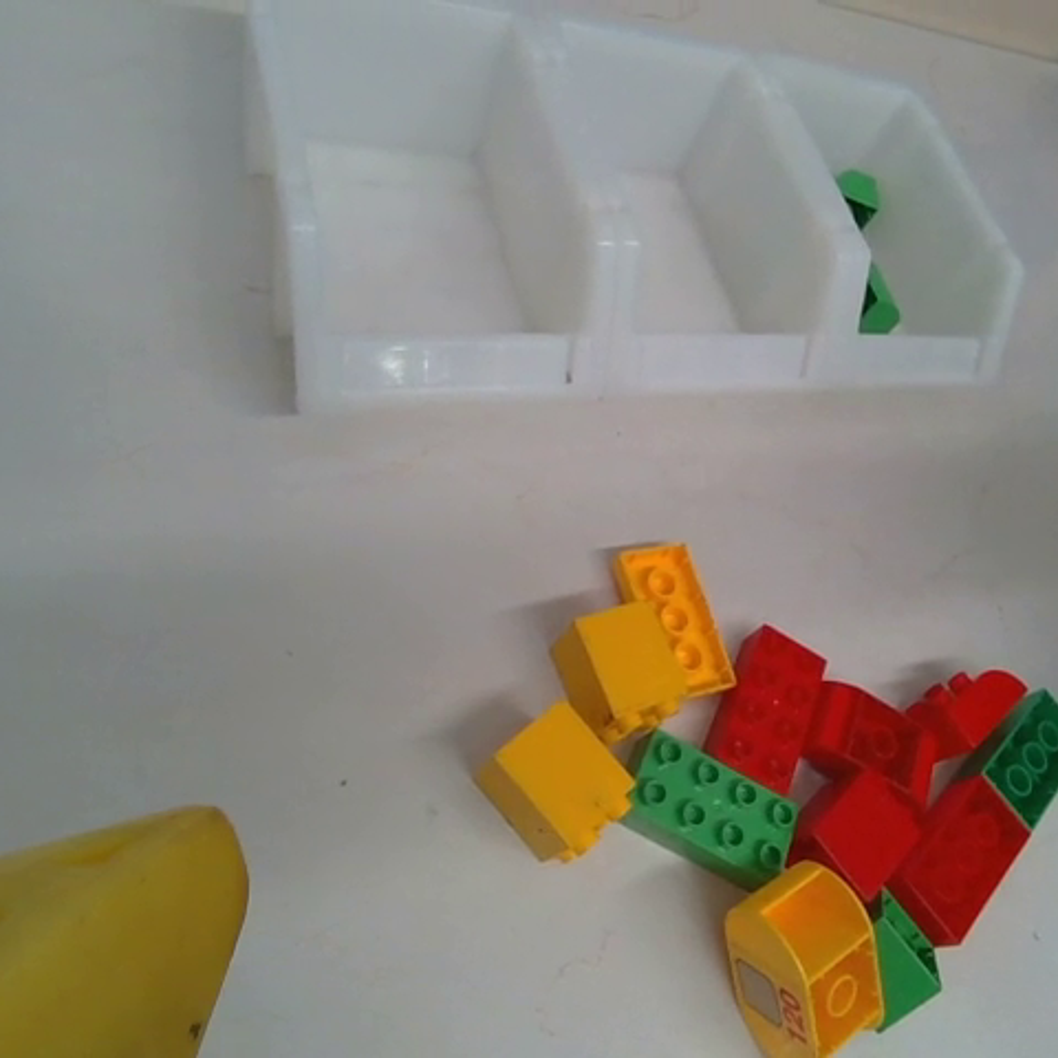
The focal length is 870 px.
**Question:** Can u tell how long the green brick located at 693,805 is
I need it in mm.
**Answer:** 62 mm

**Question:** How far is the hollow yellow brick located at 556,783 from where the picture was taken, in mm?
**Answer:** 279 mm

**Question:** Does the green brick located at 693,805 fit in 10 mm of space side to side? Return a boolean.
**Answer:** False

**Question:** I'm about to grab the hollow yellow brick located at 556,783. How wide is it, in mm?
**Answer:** 42 mm

